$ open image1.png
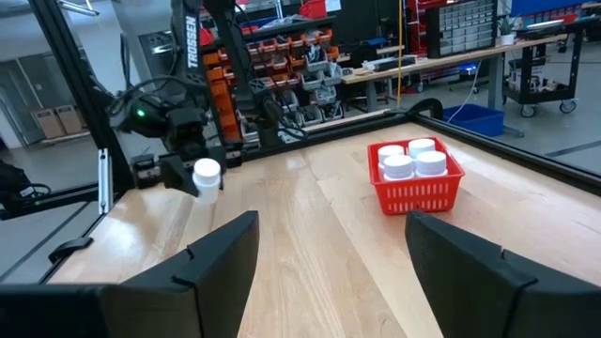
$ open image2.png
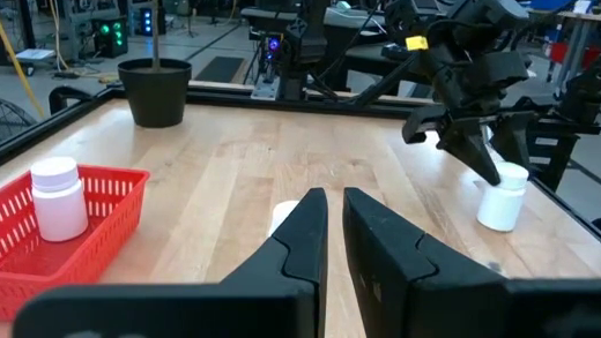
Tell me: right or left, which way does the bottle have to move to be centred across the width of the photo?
Right.
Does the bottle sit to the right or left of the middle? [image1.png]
Left.
